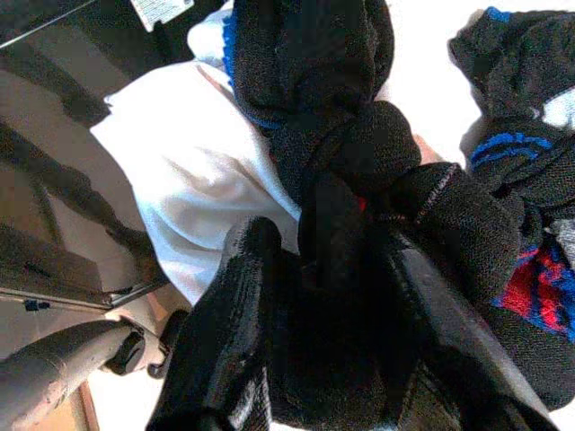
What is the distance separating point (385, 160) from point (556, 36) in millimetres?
90

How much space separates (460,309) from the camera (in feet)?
0.21

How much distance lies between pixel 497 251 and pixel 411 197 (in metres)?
0.03

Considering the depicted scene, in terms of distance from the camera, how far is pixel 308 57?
0.11m

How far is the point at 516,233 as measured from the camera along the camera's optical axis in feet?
0.28

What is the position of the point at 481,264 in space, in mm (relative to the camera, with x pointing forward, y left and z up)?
(87, -47, -14)

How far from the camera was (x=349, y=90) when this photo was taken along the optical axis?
108mm

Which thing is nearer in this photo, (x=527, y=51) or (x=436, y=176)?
(x=436, y=176)

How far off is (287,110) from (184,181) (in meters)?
0.04

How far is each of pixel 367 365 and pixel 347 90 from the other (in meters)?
0.08

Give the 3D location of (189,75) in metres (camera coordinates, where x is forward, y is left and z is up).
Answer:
(0.124, 0.034, 0.046)

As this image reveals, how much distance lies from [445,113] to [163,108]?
0.354 ft

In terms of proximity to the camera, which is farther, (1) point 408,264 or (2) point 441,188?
(2) point 441,188

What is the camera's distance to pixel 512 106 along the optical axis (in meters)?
0.14

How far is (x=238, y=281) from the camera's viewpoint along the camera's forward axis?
0.227ft

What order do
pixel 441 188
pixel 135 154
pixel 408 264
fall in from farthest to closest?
pixel 135 154, pixel 441 188, pixel 408 264

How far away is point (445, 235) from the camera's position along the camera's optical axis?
0.10m

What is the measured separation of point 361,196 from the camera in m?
0.11

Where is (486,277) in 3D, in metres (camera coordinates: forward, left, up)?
(0.086, -0.048, -0.016)

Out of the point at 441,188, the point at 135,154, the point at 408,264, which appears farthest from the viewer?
the point at 135,154

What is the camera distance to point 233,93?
125 millimetres

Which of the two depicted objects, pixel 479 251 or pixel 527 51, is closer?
pixel 479 251

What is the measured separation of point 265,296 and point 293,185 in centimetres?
5.1
